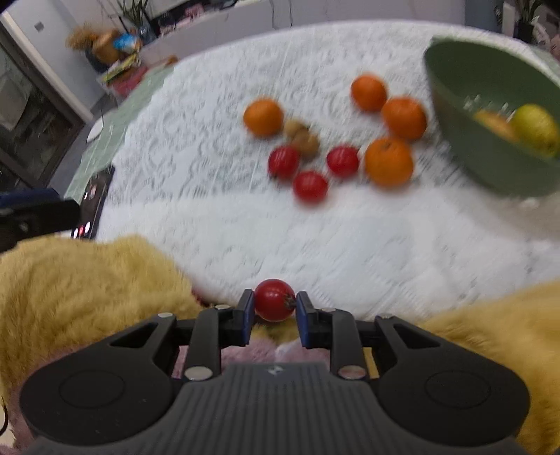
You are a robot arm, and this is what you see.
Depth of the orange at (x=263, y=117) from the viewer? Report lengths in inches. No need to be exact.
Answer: 11 inches
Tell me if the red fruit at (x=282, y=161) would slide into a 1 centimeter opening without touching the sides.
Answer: no
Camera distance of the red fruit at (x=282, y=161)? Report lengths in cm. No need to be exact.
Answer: 24 centimeters
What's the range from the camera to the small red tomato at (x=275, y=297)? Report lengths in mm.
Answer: 141 millimeters
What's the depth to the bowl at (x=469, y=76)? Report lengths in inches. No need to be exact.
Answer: 8 inches
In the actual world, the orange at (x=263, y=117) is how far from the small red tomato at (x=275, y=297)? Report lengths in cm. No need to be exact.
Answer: 21 centimeters
